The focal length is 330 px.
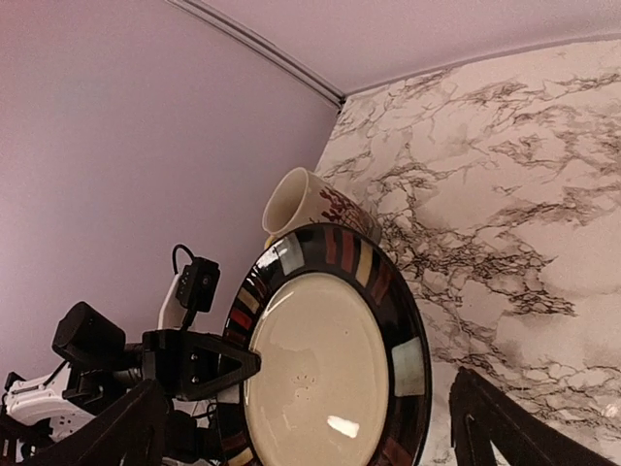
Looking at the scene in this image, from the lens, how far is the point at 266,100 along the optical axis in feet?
2.321

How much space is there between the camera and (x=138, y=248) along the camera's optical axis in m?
0.620

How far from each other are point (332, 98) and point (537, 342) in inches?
27.05

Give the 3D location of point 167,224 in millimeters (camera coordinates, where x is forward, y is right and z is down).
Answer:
(643, -274, -13)

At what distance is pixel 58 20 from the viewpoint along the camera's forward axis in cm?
46.5

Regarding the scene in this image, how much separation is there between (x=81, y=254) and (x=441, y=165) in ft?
2.149

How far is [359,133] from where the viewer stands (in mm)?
606

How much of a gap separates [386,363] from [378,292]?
0.037 meters

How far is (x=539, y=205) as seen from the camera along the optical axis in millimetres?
273

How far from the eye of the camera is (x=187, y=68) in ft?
2.023

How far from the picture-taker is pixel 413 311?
0.143m

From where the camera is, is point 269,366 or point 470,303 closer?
point 269,366

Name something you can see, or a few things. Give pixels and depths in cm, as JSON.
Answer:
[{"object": "cream printed mug", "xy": [303, 205], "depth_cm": 38.0}]

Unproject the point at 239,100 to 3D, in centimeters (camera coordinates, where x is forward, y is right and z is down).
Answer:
(67.9, -13.6, -28.2)

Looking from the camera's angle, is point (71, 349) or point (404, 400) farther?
point (71, 349)

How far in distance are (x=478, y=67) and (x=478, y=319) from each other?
35.6cm

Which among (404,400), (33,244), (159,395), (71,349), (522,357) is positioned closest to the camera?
(159,395)

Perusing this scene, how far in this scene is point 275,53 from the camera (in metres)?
0.677
